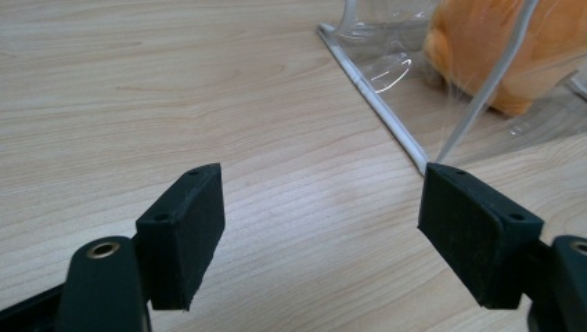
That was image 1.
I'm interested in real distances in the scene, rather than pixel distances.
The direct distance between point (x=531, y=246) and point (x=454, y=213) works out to 2 centimetres.
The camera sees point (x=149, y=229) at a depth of 7 centimetres.
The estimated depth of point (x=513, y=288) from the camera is 7 centimetres.
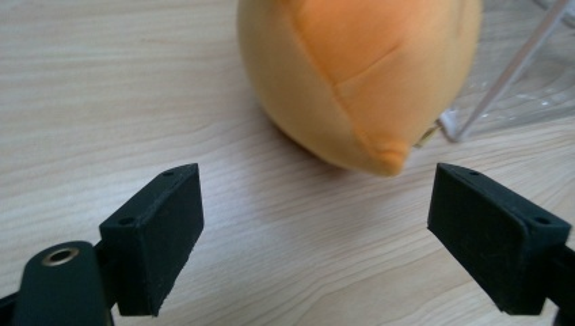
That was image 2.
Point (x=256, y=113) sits 23 centimetres from the camera.
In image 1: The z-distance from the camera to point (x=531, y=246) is 7 centimetres.
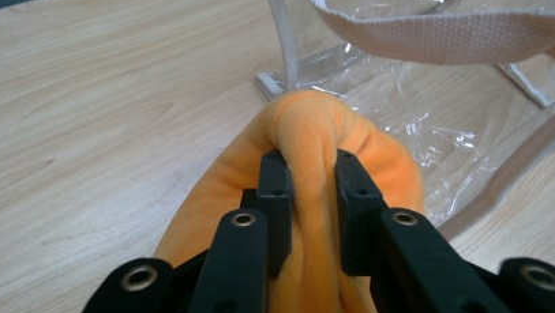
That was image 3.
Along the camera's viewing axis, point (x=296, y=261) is 8 centimetres out.
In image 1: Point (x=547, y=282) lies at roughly 6 centimetres from the camera.
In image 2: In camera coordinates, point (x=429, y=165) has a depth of 23 centimetres.
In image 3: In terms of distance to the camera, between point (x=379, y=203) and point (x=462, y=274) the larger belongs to point (x=379, y=203).
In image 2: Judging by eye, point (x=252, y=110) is 23 centimetres from the camera.
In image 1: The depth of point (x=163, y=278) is 7 centimetres.
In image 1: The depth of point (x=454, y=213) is 8 centimetres.
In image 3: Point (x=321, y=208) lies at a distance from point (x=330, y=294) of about 2 centimetres.
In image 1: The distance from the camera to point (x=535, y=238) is 7 centimetres.
